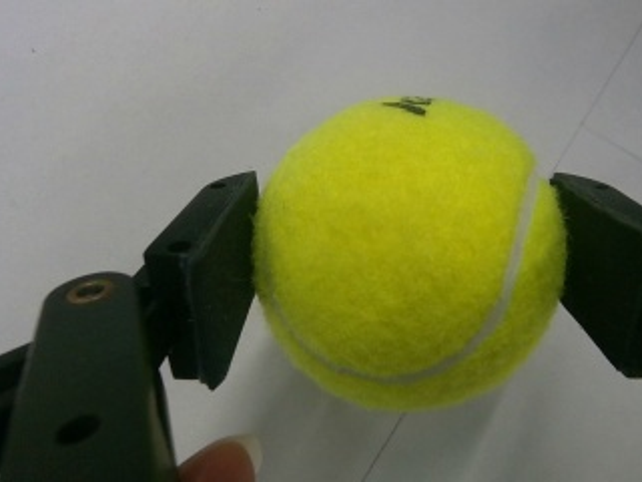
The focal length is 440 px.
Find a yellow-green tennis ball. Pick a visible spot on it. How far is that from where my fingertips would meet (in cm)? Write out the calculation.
Where the fingertips would meet: at (394, 222), depth: about 10.8 cm
Yellow-green tennis ball: at (408, 242), depth: about 5.9 cm
Ahead = object depth - fingertip depth = 5.9 - 10.8 = -4.9 cm
Right of the fingertips: about 0.0 cm
Down from the fingertips: about 0.5 cm
Distance = sqrt(ahead^2 + right^2 + down^2) = sqrt((-4.9)^2 + 0.0^2 + 0.5^2) = 4.9 cm
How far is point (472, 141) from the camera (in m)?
0.07
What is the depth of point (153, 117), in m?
0.16
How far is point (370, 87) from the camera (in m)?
0.17
